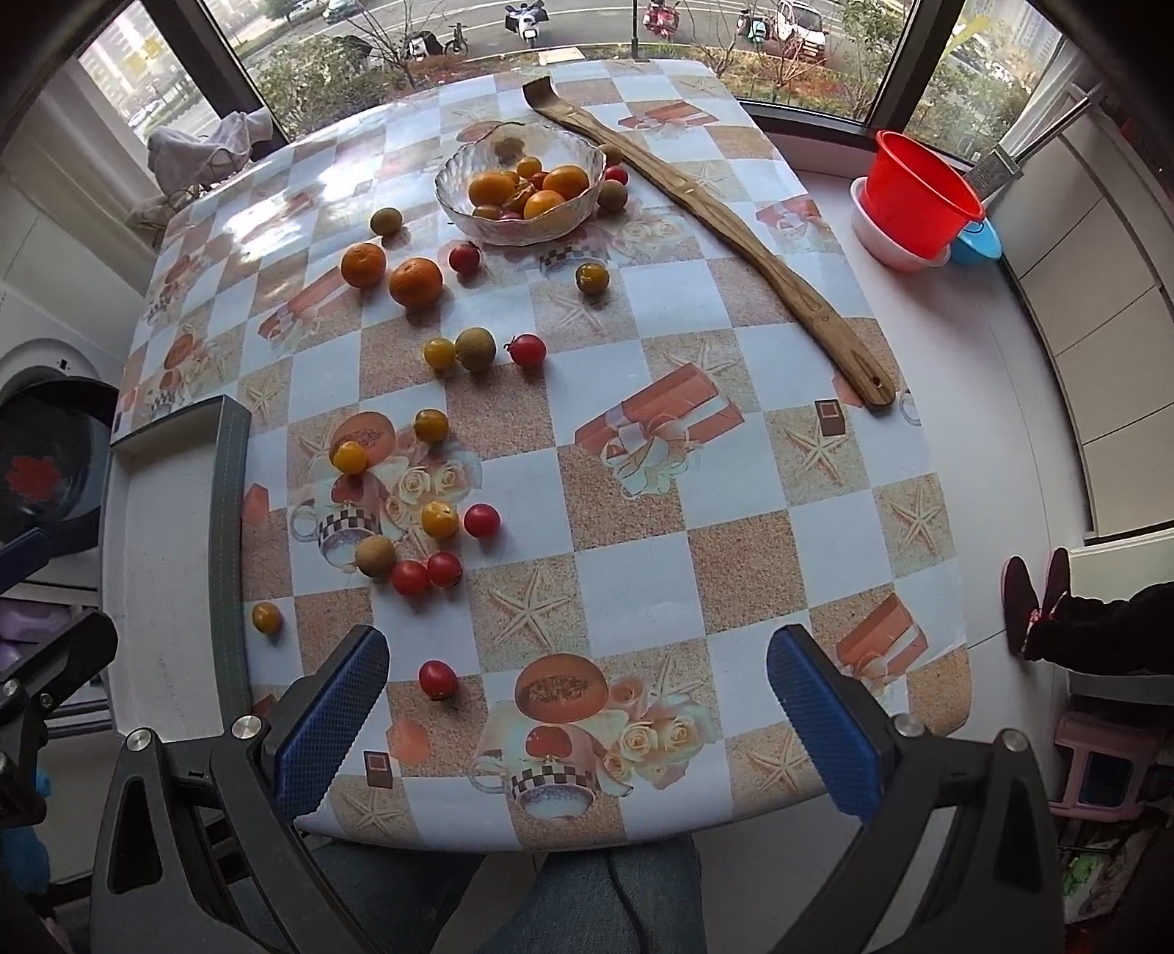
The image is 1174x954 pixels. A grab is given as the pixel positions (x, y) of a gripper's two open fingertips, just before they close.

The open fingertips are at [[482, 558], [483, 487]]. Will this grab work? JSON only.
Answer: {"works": true}

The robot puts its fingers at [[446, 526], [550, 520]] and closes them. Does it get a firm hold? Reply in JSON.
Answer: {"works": false, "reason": "blocked"}

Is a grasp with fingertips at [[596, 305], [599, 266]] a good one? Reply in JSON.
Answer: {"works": true}

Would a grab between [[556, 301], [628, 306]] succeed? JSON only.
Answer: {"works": false, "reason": "slips"}

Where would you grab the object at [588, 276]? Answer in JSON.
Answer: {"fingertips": [[561, 286], [622, 283]]}

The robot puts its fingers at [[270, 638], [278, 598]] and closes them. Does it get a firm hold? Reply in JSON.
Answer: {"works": true}

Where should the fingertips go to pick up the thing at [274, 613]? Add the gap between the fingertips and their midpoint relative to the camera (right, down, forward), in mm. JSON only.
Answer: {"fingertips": [[269, 587], [276, 647]], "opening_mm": 43, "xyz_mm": [-213, 82, 258]}

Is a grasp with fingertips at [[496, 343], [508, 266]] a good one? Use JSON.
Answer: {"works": false, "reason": "finger_hits_object"}

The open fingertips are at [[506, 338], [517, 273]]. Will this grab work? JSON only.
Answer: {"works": false, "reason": "finger_hits_object"}

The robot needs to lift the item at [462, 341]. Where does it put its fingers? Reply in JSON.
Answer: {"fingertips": [[475, 321], [481, 393]]}

